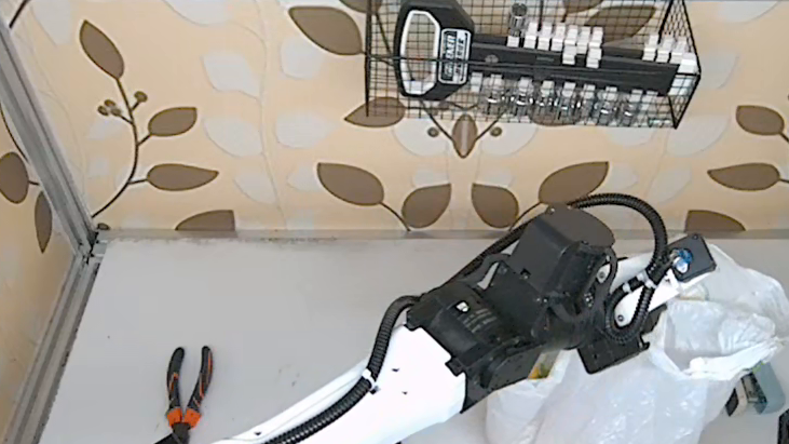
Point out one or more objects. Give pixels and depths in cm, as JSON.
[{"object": "black tool in basket", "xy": [438, 56], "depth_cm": 86.6}, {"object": "rear black wire basket", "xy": [604, 51], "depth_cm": 83.1}]
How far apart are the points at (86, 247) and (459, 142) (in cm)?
61.3
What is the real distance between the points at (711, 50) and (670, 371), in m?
0.51
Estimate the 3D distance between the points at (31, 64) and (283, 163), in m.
0.35
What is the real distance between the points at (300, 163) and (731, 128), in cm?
61.6
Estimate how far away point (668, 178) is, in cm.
119.1
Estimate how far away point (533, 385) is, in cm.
78.3
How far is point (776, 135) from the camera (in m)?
1.13
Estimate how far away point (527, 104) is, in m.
0.91
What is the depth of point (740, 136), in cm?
112.4
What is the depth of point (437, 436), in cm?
101.3
